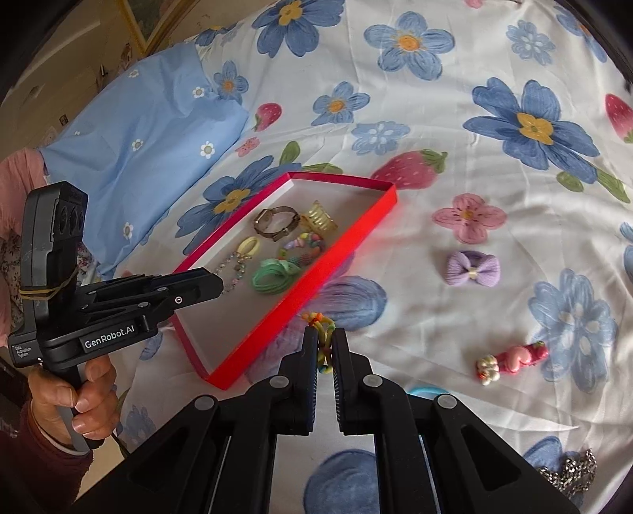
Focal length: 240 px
Which is the closer of the two, the surface at (x=262, y=300) or the surface at (x=376, y=416)? Format: JSON -> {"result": "surface at (x=376, y=416)"}
How much is the distance from the surface at (x=323, y=435) to the surface at (x=306, y=74), in cm? Format: JSON -> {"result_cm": 67.6}
In the actual world, the surface at (x=376, y=416) is how far from the surface at (x=188, y=214), in cm? Format: JSON -> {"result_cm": 55.8}
